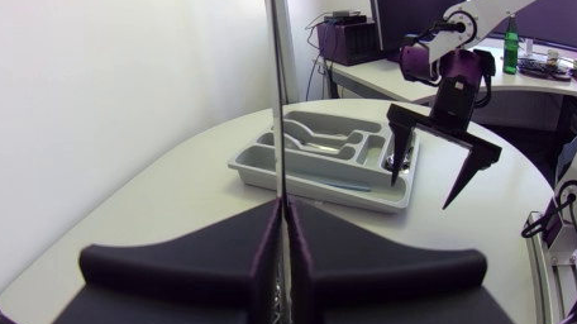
| farther from viewpoint pixel (492, 43) vs pixel (265, 224) | Pixel (492, 43) |
| greater camera distance (pixel (84, 101), pixel (384, 19)) | Pixel (384, 19) |
| pixel (421, 137) depth from viewpoint | 0.671 m |
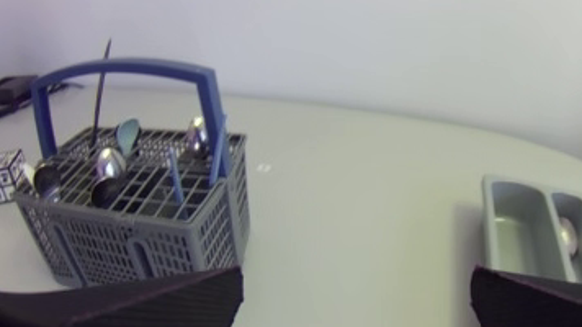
| farther from viewpoint pixel (512, 308) vs pixel (550, 71) | Pixel (550, 71) |
| greater camera distance (pixel (59, 44), pixel (237, 295)) | Pixel (59, 44) |
| pixel (525, 210) depth from viewpoint | 0.405 m |
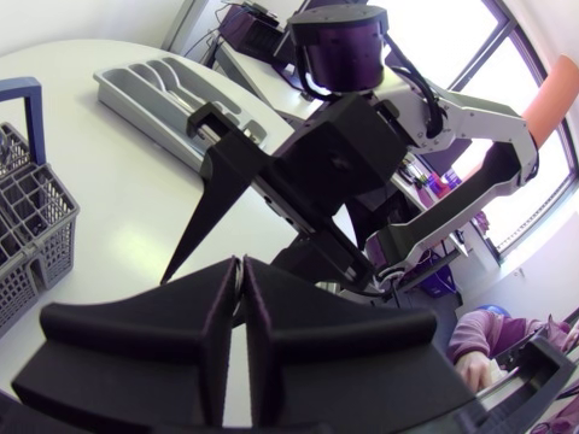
| farther from viewpoint pixel (234, 350) vs pixel (426, 199) | Pixel (426, 199) |
| greater camera distance (pixel (223, 135), pixel (85, 121)) | Pixel (85, 121) |
| pixel (194, 304) depth from viewpoint | 0.055 m |
